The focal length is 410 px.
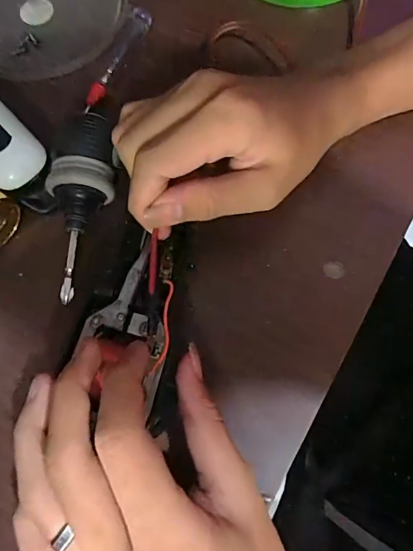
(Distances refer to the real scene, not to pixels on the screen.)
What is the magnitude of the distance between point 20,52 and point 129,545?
306 mm

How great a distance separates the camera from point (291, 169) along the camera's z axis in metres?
0.202

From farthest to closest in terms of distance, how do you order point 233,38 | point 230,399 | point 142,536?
point 233,38
point 230,399
point 142,536

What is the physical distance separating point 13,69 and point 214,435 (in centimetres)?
27.6

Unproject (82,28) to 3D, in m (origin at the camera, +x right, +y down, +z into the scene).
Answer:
(-0.091, -0.181, 0.287)

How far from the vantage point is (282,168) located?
0.198 metres

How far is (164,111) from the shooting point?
187 mm

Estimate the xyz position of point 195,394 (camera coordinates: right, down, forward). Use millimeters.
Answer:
(-5, 53, 191)

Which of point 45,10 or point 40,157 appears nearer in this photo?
point 40,157

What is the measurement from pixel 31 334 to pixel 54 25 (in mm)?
227

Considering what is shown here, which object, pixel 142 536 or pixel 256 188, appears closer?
pixel 142 536

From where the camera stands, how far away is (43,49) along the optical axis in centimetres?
28.4

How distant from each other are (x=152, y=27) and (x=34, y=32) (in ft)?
0.293

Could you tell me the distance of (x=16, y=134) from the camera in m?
0.230

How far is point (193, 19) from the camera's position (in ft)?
1.124

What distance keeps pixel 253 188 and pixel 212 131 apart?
0.121 feet

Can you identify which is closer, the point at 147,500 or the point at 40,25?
the point at 147,500

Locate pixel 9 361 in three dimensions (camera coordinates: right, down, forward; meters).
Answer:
(-0.110, 0.047, 0.230)

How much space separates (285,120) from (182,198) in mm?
58

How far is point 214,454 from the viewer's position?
0.181 meters

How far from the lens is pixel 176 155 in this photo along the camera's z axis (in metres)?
0.176

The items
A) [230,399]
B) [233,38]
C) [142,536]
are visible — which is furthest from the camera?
[233,38]

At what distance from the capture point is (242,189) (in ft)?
0.637
